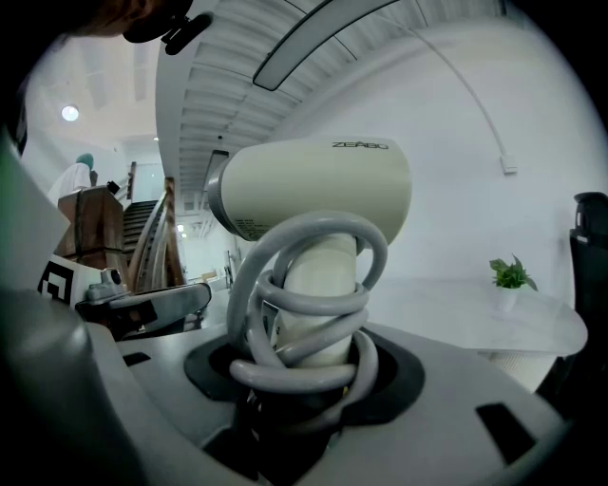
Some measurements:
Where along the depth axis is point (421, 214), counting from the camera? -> 69.8 centimeters.
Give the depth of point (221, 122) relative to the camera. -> The camera is 128.3 centimeters from point (221, 122).
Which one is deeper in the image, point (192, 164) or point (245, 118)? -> It's point (192, 164).
